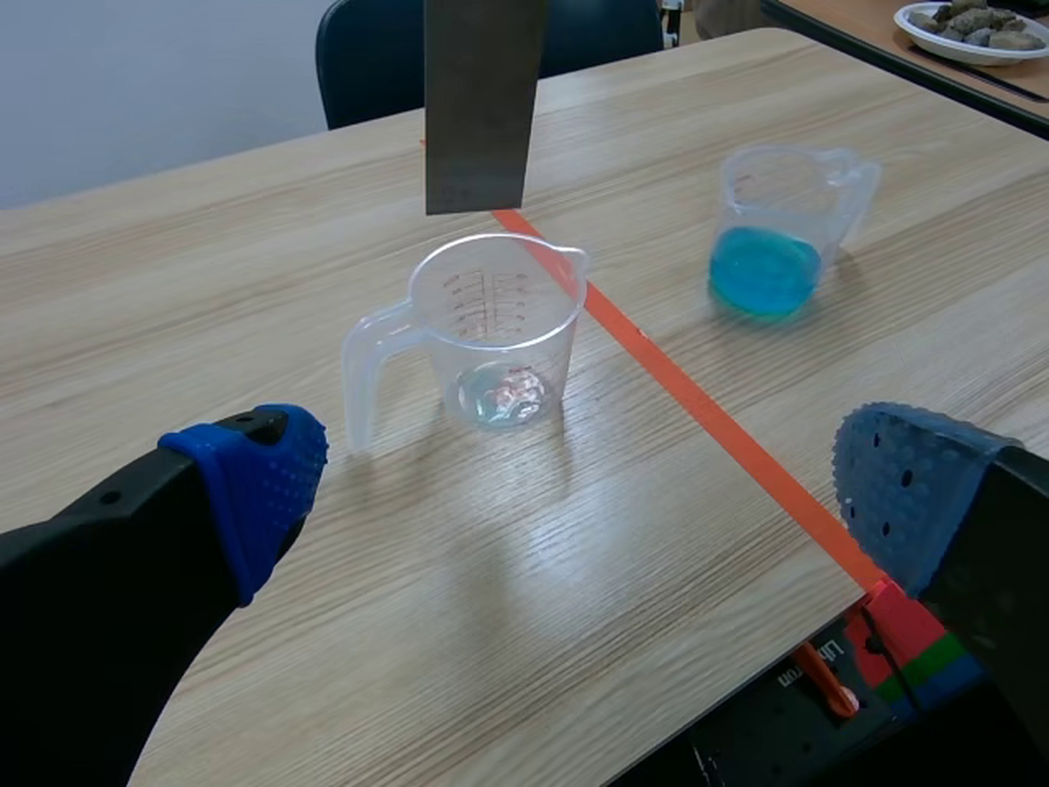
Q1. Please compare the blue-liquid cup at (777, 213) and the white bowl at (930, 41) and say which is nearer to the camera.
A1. The nearer one is the blue-liquid cup.

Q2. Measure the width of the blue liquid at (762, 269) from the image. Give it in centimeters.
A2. The blue liquid at (762, 269): about 7.3 centimeters.

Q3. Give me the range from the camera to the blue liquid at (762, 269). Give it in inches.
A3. Roughly 17.1 inches from the viewpoint.

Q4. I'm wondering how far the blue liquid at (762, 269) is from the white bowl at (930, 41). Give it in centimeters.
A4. About 56.3 centimeters.

